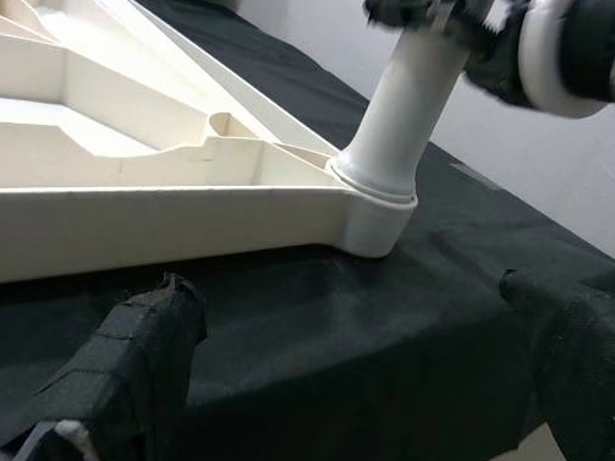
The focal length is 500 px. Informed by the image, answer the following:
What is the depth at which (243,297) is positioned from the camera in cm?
23.4

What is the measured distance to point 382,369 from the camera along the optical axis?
24.5 centimetres

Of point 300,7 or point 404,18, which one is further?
point 300,7

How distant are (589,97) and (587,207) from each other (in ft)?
1.22

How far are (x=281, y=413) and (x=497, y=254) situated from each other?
0.26 metres

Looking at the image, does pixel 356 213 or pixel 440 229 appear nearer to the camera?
pixel 356 213

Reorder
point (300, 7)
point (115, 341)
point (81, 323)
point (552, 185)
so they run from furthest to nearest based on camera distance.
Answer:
point (300, 7), point (552, 185), point (81, 323), point (115, 341)

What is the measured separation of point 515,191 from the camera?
0.59m

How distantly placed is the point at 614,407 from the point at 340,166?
227mm

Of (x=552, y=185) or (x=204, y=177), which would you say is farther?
(x=552, y=185)

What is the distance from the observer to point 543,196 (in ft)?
1.87

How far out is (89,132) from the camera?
33.9 centimetres

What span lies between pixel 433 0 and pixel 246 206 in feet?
0.41

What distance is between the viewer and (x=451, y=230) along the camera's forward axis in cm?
41.5

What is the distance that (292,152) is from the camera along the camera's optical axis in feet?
1.00

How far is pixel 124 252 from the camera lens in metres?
0.20

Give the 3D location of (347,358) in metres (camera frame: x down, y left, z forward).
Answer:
(0.058, -0.019, 0.229)

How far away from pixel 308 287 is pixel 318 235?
0.105 feet

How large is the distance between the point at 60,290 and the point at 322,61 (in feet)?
2.41

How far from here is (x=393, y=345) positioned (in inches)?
9.83

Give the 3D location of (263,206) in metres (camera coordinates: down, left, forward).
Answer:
(-0.012, 0.020, 0.239)

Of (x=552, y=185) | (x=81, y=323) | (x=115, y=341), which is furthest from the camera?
(x=552, y=185)

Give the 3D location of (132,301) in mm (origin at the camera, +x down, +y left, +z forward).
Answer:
(12, 30, 89)
